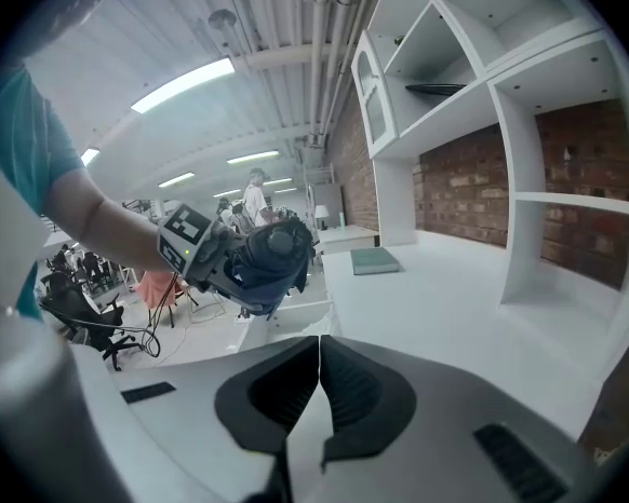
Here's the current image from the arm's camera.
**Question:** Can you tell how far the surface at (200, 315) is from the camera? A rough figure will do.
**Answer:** Around 71 in.

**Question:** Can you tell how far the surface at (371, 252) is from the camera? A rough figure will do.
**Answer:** Around 28 in.

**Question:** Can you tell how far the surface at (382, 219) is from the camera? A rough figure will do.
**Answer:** Around 34 in.

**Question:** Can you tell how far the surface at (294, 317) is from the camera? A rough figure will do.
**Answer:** Around 21 in.

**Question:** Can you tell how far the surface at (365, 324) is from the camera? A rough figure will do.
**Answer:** Around 13 in.

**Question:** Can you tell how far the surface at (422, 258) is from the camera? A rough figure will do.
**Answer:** Around 24 in.

